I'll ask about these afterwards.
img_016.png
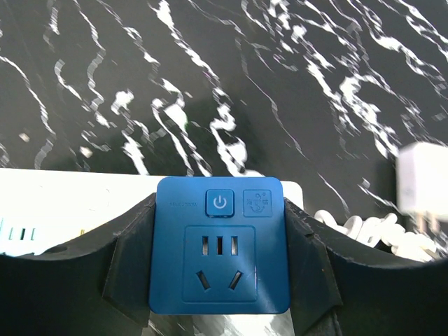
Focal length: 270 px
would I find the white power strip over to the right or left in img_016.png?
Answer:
left
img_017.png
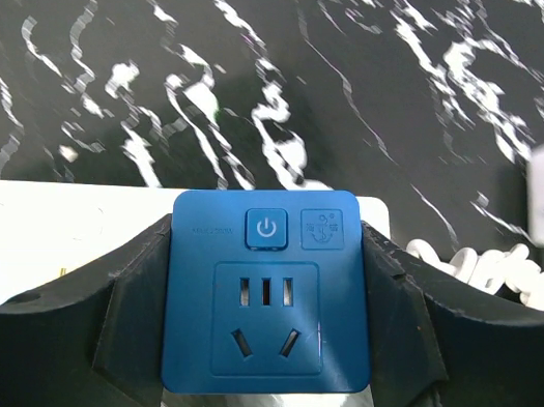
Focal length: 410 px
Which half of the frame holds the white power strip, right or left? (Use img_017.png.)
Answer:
left
